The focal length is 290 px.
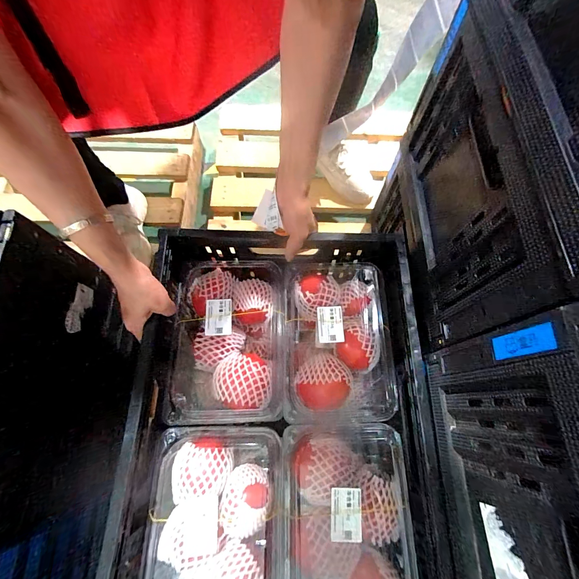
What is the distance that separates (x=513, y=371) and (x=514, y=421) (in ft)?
0.143

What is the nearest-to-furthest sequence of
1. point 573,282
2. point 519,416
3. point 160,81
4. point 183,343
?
1. point 573,282
2. point 519,416
3. point 160,81
4. point 183,343

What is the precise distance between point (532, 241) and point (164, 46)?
0.483m

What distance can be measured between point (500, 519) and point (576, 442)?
14.1cm

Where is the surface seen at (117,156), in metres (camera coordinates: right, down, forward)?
(-0.449, -0.345, 0.801)

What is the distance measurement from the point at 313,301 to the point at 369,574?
0.373m

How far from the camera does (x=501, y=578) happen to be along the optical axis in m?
0.246

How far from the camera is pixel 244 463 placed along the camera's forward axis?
40.1 cm

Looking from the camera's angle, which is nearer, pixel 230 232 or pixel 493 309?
pixel 493 309

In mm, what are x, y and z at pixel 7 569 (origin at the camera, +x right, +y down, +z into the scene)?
(-286, 287, 296)

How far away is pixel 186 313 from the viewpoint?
20.03 inches

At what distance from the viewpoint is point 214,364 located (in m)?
0.467

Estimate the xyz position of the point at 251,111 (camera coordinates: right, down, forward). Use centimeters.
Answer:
(-12.0, -58.0, 98.5)

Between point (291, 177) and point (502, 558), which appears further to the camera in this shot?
point (291, 177)

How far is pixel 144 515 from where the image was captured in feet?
1.248

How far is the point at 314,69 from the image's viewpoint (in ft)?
1.090

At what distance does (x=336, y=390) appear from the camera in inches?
17.21

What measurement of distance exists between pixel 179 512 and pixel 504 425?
0.404m

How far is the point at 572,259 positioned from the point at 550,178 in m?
0.069

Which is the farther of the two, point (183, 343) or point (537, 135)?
point (183, 343)

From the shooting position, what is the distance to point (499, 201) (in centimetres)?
27.4

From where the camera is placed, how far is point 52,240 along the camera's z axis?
0.397 m

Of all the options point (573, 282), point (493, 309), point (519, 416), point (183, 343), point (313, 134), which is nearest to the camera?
point (573, 282)
